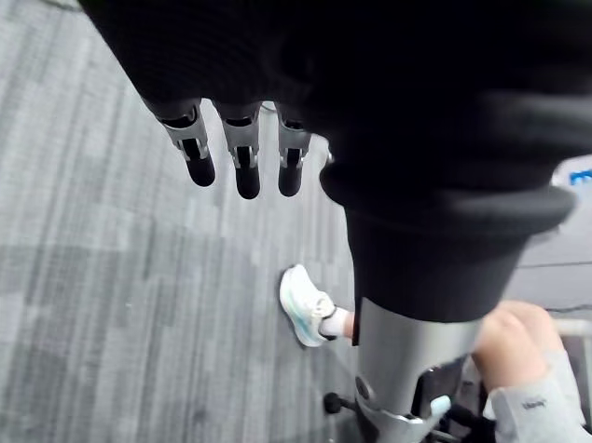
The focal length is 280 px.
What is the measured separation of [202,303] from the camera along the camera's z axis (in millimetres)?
692

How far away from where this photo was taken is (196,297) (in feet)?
2.24

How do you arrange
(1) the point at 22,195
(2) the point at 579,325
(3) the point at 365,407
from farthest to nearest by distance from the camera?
(2) the point at 579,325 → (1) the point at 22,195 → (3) the point at 365,407

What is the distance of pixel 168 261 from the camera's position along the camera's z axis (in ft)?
2.14

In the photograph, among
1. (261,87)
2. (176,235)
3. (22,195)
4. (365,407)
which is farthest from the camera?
(176,235)

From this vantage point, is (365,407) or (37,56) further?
(37,56)

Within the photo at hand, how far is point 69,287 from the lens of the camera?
53.0 cm

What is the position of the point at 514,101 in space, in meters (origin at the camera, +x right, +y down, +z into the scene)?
(0.032, -0.017, 0.040)

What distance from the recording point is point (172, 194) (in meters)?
0.68

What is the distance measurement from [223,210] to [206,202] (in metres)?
0.05

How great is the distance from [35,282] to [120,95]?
1.363ft

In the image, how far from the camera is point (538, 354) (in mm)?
652

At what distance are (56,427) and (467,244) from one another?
72.4 centimetres

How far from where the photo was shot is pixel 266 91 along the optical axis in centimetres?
7.0

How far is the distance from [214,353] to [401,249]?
2.432ft

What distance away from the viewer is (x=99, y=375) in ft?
1.76

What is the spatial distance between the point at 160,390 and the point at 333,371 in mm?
579

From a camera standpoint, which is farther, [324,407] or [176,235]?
[324,407]

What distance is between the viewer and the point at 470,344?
0.361ft

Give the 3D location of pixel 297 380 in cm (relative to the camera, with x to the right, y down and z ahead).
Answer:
(0.5, 49.6, 85.4)

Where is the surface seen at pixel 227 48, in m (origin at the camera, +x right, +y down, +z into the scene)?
(-0.014, -0.035, 0.059)

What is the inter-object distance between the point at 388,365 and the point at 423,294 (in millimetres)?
67

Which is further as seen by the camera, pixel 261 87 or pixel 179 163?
pixel 179 163
